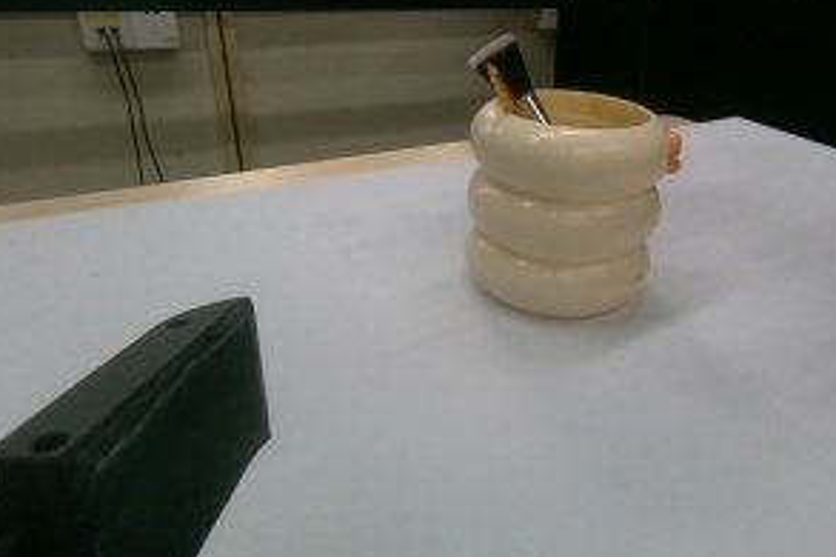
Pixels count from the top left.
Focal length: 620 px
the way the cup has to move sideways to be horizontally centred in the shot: left.
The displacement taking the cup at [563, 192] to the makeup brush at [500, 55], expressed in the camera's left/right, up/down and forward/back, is 29 mm left, 67 mm up and 12 mm forward.
